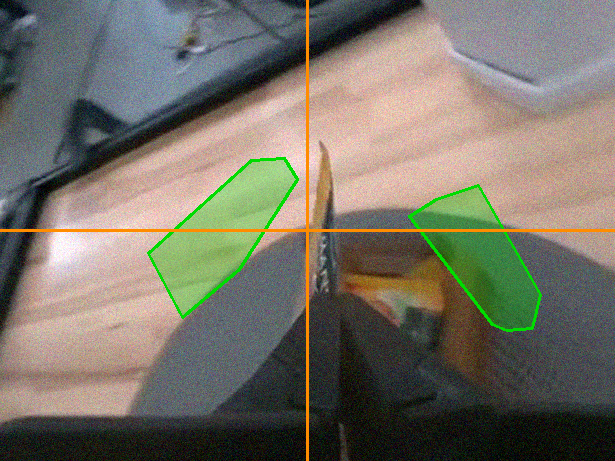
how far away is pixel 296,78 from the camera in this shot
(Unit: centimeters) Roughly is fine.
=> 41 cm
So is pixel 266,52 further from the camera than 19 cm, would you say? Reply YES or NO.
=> YES
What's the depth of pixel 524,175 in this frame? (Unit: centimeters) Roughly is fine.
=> 26 cm
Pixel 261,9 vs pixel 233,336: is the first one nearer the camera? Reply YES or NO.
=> NO
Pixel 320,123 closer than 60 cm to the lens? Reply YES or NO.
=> YES
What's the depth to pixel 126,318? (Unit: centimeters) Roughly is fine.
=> 40 cm
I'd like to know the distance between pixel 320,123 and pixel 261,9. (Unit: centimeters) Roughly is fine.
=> 212 cm
